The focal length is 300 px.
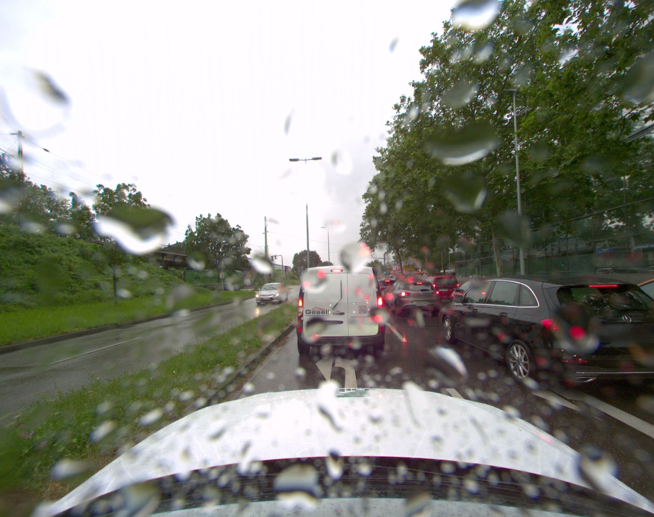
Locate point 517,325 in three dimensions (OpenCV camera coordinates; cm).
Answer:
(270, 94, 401)

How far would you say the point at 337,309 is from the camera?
5548 mm

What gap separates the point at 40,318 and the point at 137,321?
12.5 ft

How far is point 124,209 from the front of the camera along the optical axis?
57.2 ft

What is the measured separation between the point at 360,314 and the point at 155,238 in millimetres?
20682

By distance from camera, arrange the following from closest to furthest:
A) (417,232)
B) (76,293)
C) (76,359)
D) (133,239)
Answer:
1. (76,359)
2. (133,239)
3. (76,293)
4. (417,232)

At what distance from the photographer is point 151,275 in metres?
31.7

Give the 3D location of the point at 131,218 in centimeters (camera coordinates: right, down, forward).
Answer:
(-1152, -230, 1838)

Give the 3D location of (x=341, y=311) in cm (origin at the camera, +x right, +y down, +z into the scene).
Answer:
(29, 98, 552)

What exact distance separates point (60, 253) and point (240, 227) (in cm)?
1461

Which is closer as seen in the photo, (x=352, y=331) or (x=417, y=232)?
(x=352, y=331)

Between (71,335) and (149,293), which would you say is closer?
(71,335)

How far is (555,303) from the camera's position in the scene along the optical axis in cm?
360

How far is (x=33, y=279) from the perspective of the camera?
18.6m

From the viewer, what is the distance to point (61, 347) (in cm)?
1062

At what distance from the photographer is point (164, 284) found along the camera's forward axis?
31347 mm

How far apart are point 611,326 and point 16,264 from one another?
28973 millimetres

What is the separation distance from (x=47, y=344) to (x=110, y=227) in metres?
9.02

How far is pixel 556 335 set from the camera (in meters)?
3.46

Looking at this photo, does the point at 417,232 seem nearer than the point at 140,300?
No

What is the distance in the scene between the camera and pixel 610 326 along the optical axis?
3397mm

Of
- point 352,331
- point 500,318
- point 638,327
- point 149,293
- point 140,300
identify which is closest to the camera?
point 638,327

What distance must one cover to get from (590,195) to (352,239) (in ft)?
59.9
